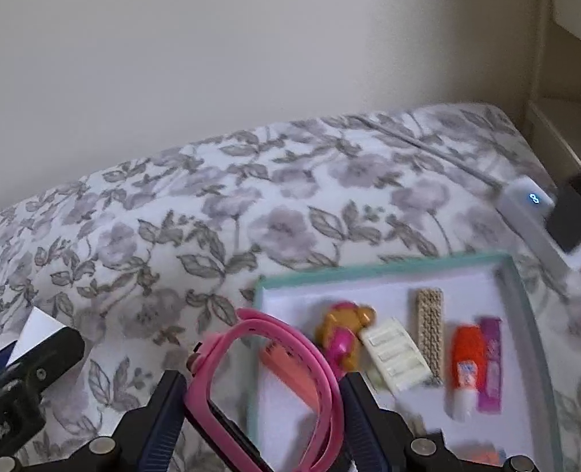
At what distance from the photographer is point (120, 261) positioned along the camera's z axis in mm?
388

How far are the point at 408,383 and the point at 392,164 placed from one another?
271mm

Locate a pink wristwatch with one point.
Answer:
[204,392]

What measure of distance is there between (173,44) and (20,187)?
0.45 meters

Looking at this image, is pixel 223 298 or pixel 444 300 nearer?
pixel 444 300

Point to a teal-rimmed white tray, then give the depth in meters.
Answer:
(378, 272), 0.289 meters

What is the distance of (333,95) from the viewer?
1.590ft

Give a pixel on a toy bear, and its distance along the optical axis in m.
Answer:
(344, 335), 0.230 m

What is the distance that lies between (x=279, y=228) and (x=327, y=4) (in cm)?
30.8

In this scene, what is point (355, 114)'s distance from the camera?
0.50 m

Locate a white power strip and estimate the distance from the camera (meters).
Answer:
(533, 203), 0.297 meters

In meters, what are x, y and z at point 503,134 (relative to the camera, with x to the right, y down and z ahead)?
(0.296, -0.151, 0.411)

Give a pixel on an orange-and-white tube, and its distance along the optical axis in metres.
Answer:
(465,369), 0.223 metres

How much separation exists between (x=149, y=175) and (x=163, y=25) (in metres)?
0.23

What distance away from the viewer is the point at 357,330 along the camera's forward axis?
9.43 inches

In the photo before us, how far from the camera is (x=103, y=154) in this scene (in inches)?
21.23

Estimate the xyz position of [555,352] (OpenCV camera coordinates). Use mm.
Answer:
(234, 89, 229)

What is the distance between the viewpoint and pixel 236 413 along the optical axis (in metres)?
0.25

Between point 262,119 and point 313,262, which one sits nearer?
point 313,262

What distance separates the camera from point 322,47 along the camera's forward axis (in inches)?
17.15

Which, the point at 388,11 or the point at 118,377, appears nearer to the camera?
the point at 118,377

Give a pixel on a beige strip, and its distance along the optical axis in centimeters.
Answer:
[430, 335], 25.1 centimeters

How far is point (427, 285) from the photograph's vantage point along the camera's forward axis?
0.29 m
